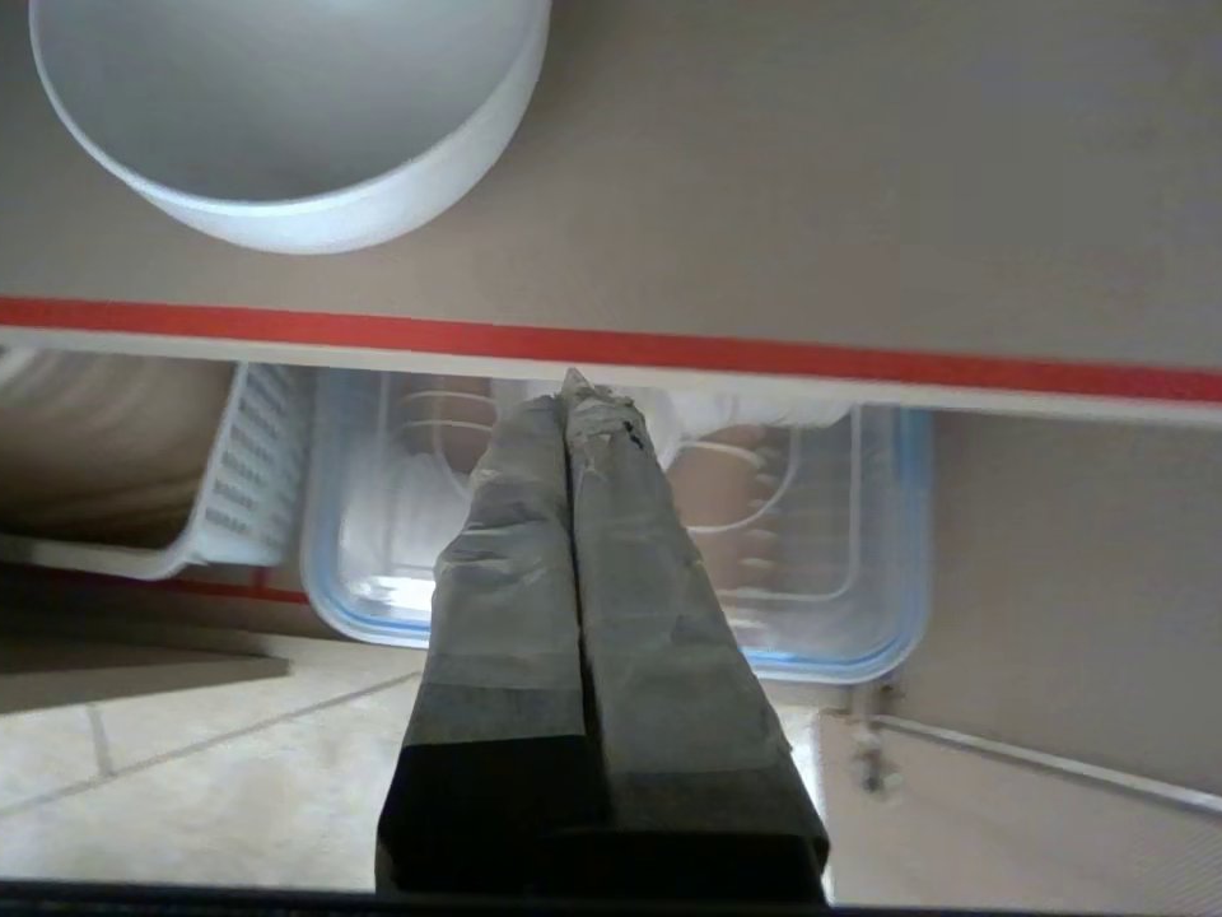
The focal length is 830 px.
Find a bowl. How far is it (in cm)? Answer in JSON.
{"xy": [288, 115], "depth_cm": 22.6}
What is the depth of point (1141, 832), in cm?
26.6
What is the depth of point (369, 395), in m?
0.452
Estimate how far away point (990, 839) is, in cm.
36.2
